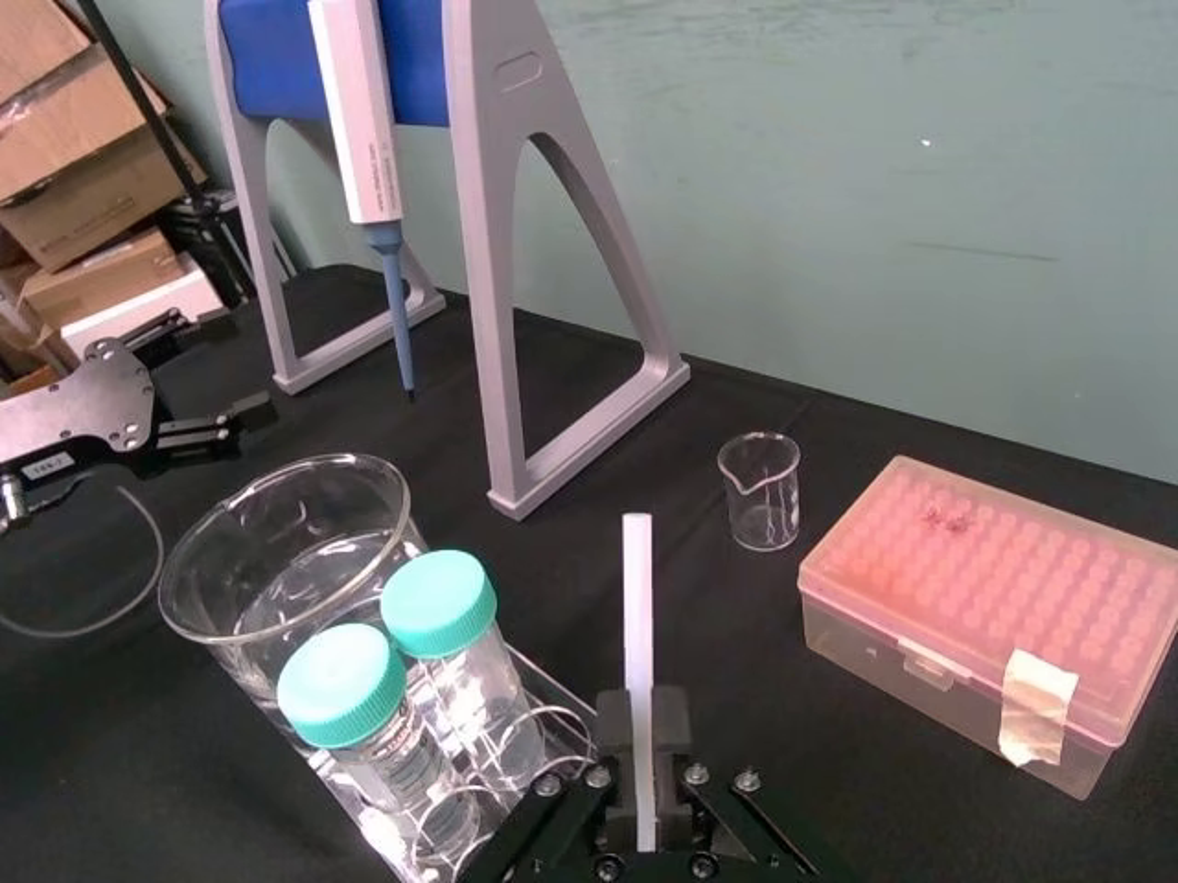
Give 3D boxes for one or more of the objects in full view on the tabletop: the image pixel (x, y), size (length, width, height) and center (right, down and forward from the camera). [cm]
small glass beaker: [759, 470]; [3.8, 3.8, 4.8]; [8.7, 2.6, 36.3] cm

